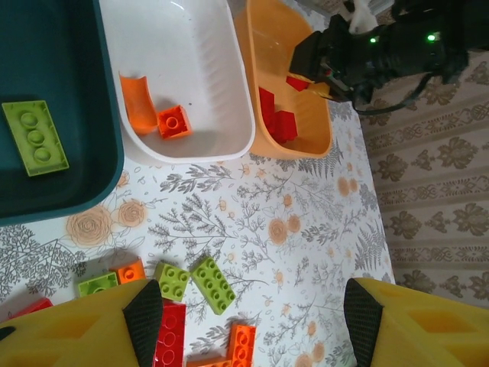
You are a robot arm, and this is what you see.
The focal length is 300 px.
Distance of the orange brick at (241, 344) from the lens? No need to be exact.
Roughly 36 cm
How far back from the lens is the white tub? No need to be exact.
Roughly 39 cm
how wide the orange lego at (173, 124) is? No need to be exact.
Roughly 3 cm
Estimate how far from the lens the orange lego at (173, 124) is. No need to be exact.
Roughly 34 cm
